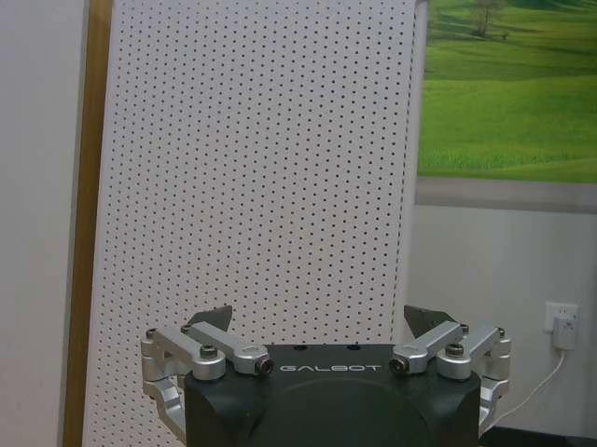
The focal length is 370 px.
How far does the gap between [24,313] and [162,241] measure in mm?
337

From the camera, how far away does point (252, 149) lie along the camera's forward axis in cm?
60.1

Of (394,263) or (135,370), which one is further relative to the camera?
(135,370)

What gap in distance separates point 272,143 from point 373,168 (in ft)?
0.545

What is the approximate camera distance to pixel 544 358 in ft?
3.373

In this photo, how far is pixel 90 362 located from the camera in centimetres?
64.8

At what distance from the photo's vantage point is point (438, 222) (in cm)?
107.1

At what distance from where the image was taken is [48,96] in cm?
69.0

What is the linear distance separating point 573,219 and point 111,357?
1.186 meters

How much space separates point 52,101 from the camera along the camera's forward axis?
689 millimetres

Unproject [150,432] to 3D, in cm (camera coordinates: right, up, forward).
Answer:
(-25.3, -35.1, 63.0)

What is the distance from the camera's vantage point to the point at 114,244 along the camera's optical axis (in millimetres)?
636

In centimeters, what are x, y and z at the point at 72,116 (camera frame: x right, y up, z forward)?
(-42.2, 21.1, 68.4)

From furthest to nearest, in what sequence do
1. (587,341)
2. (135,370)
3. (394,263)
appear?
(587,341)
(135,370)
(394,263)

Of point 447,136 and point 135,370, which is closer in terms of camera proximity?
point 135,370

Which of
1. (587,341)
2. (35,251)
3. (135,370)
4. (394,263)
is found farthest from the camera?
(587,341)

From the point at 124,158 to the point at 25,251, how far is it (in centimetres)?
28.6

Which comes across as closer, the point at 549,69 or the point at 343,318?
the point at 343,318

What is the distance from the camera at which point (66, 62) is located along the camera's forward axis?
684 mm

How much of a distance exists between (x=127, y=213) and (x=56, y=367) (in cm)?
34.2

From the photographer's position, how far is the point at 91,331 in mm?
646

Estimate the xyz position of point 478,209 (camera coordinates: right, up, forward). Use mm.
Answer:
(523, 56, 1054)

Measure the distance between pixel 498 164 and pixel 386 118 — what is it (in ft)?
2.105
